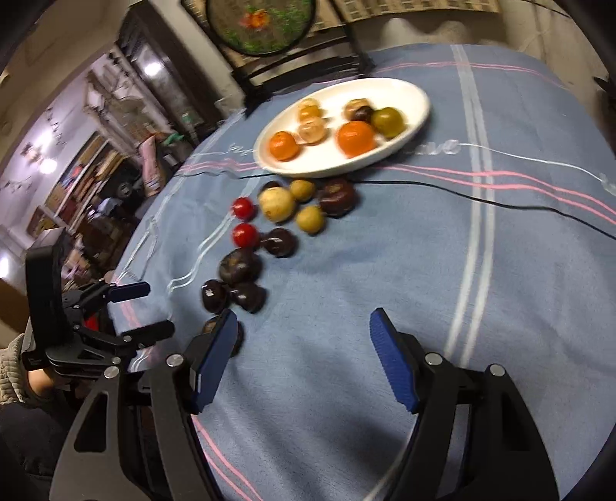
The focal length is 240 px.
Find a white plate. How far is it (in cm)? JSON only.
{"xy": [315, 157], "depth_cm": 29.7}
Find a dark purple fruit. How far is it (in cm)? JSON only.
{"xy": [215, 298], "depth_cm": 22.4}
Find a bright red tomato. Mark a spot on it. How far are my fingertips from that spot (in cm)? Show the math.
Where the fingertips would meet: pixel (307, 317), depth ≈ 12.9 cm
Bright red tomato: pixel (245, 235), depth ≈ 24.9 cm
Forward = object depth - fingertip depth = 24.9 - 12.9 = 12.0 cm
Right of the fingertips ≈ -6.6 cm
Down from the fingertips ≈ -5.4 cm
Total distance = √(forward² + right² + down²) = √(12.0² + (-6.6)² + (-5.4)²) = 14.7 cm
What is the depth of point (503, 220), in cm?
13.7
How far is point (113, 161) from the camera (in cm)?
309.8
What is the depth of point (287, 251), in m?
0.227
